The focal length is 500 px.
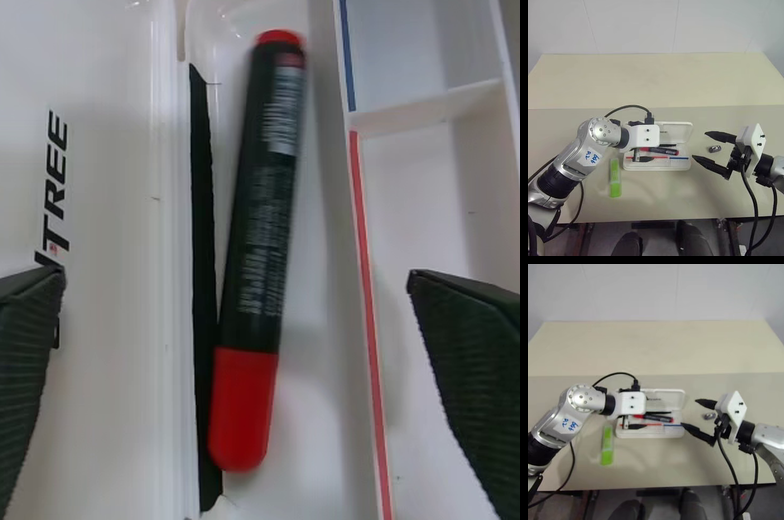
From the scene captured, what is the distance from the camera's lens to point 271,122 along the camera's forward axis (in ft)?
0.474

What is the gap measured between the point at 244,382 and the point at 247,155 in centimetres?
6.4

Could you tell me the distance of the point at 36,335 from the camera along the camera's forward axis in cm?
7.9

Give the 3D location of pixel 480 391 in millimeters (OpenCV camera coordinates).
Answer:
(34, 20, 80)

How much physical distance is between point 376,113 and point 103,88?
0.077 metres

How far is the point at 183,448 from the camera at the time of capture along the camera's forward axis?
133 mm

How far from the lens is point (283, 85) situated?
147 mm

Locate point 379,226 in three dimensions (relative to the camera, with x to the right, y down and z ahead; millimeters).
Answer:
(32, -9, 140)

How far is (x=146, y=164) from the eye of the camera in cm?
14.7

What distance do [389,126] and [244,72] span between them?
0.053 metres

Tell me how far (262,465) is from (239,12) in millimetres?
147

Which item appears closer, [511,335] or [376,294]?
[511,335]

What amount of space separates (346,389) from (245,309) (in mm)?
33

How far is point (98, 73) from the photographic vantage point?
0.451ft

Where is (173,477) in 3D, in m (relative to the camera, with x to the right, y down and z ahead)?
(-0.023, 0.057, 0.130)

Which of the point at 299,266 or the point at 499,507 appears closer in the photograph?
the point at 499,507

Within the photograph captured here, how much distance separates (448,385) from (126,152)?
103 mm

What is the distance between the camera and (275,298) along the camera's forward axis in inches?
5.45

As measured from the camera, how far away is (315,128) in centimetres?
15.1

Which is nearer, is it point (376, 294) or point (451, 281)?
point (451, 281)

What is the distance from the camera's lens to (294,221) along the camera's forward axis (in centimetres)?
14.9
